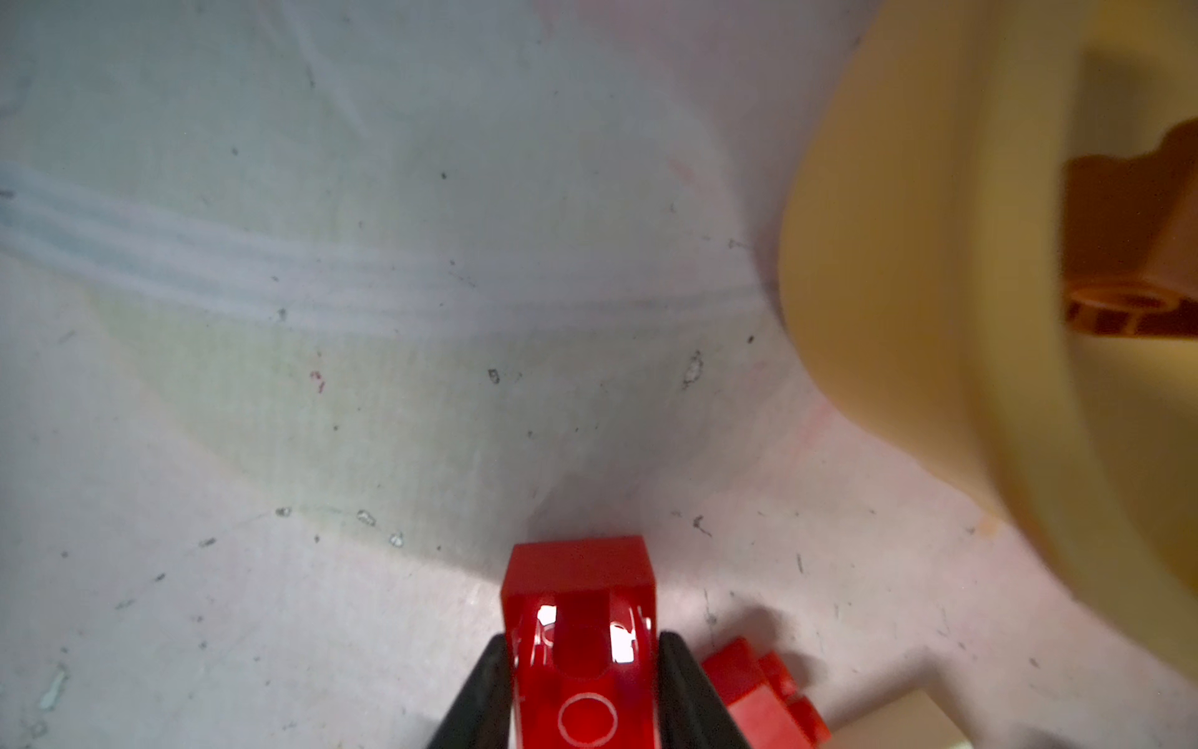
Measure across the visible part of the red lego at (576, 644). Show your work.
True size: about 3.0 cm
Edge pixels: (510, 647), (656, 642)
Apparent size = sqrt((656 - 510)^2 + (647 - 642)^2) = 146 px
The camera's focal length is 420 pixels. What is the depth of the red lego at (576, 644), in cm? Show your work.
Depth = focal length * true size / apparent size = 420 * 3.0 / 146 = 8.6 cm
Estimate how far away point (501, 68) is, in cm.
8.7
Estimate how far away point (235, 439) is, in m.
0.101
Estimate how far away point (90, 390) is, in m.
0.099
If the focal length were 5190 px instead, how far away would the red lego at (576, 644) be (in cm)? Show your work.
Depth = focal length * true size / apparent size = 5190 * 3.0 / 146 = 106.6 cm
